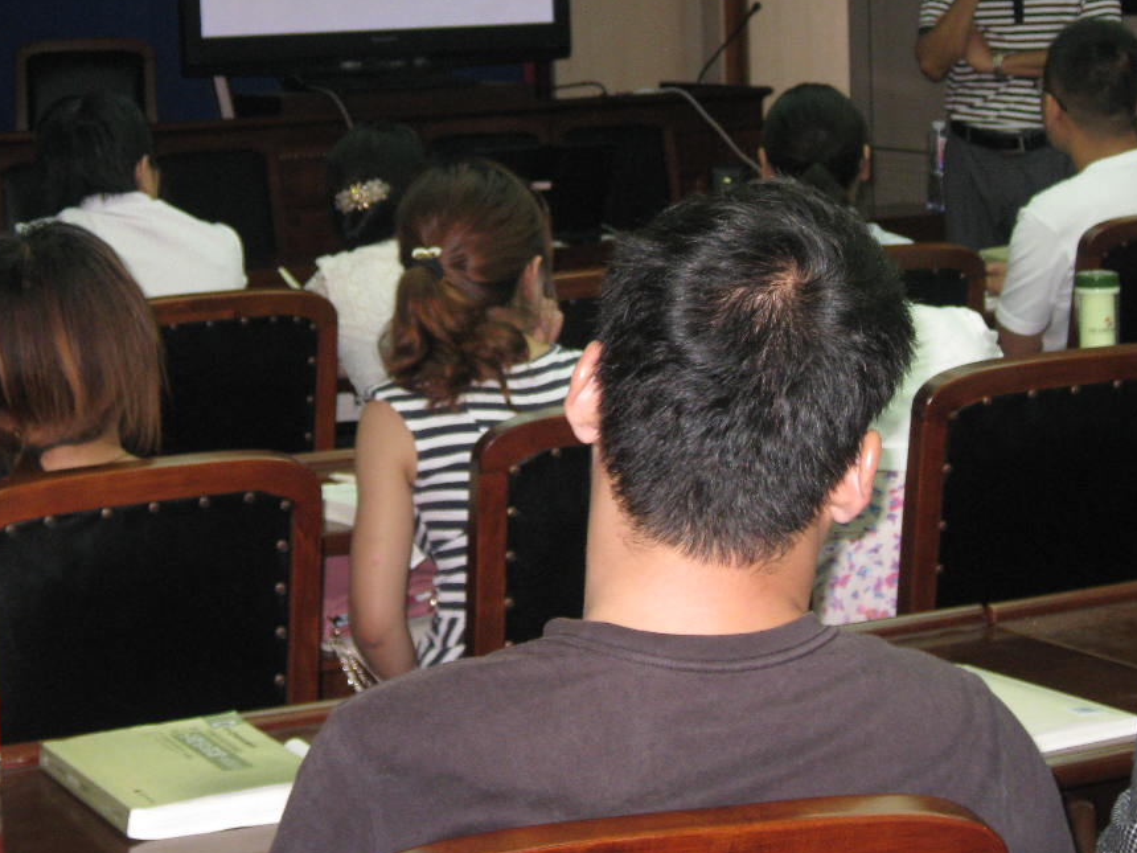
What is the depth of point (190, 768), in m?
1.724
